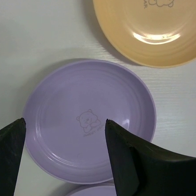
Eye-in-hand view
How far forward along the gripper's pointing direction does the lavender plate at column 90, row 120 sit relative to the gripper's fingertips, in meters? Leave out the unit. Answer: 0.072
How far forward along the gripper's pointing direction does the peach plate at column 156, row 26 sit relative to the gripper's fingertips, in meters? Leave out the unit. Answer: 0.150
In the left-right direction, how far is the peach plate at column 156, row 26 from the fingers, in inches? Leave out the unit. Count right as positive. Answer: 4.8
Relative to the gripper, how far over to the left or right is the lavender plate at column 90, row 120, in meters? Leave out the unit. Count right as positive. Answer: 0.033
